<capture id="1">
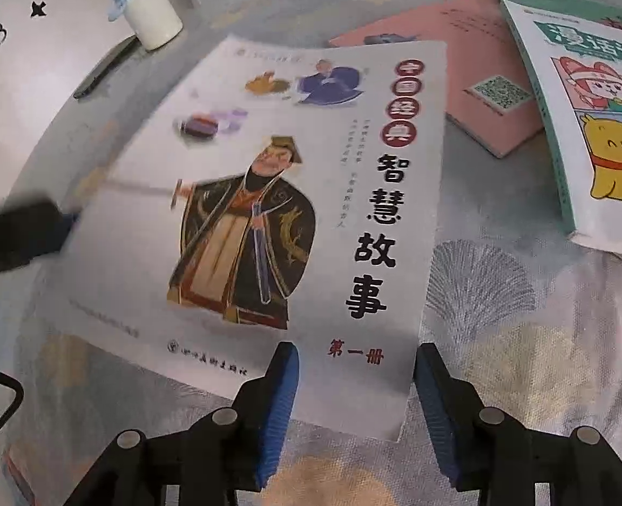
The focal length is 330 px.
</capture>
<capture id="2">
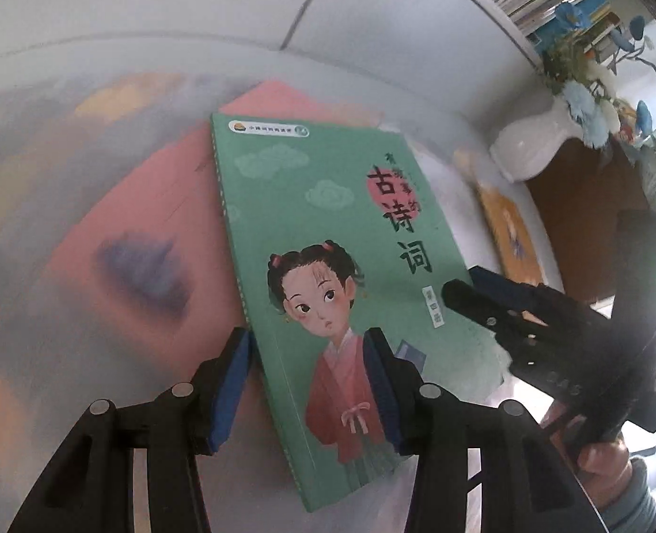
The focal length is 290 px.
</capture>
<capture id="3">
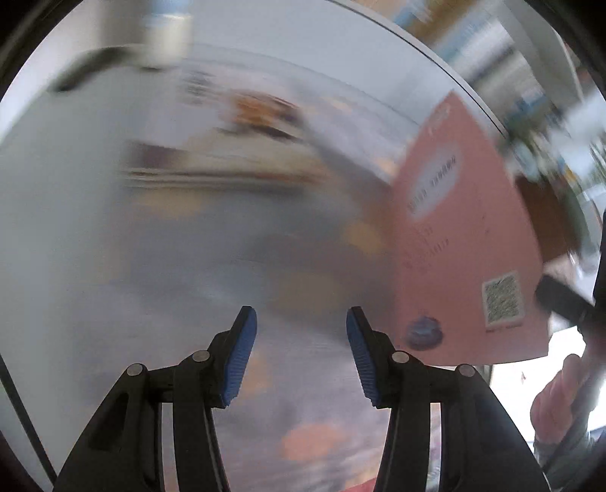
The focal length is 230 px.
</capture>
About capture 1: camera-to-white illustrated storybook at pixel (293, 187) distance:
154 mm
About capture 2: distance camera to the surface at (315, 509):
93 mm
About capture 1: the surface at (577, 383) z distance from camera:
86 mm
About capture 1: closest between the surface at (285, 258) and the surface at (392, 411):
the surface at (392, 411)
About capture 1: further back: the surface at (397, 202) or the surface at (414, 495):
the surface at (397, 202)
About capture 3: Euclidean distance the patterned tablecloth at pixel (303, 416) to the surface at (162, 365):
111 mm
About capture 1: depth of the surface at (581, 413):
81 mm
